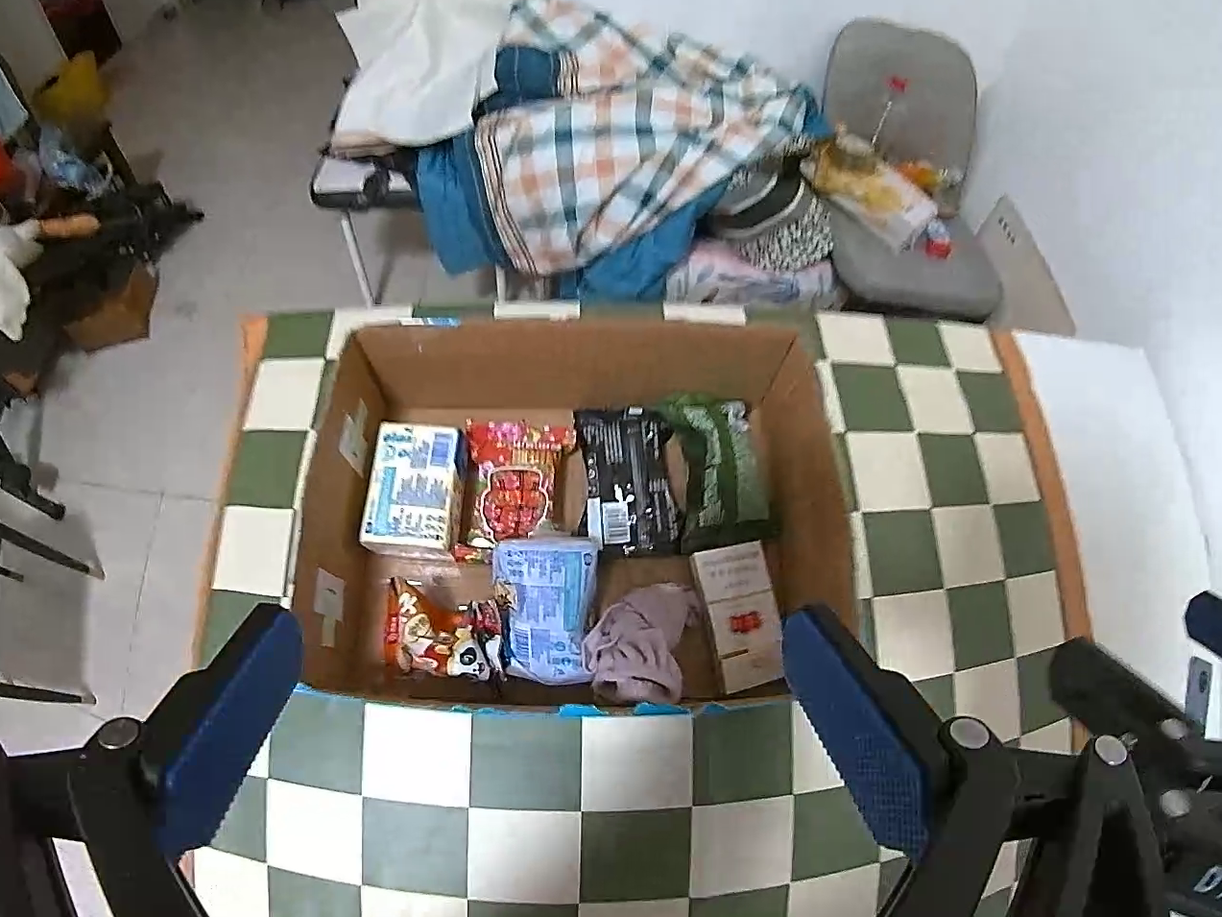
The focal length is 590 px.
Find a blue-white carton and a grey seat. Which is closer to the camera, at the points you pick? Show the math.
Blue-white carton: pixel (412, 488), depth ~ 39.6 cm
Grey seat: pixel (906, 276), depth ~ 91.1 cm
Compare the depths: 39.6 < 91.1
Answer: blue-white carton
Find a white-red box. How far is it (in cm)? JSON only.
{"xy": [737, 615], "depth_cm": 37.9}
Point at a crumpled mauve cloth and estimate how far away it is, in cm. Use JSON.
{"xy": [638, 646], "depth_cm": 32.0}
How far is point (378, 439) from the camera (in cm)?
45.5
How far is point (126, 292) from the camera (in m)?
1.355
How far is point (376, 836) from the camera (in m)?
0.337
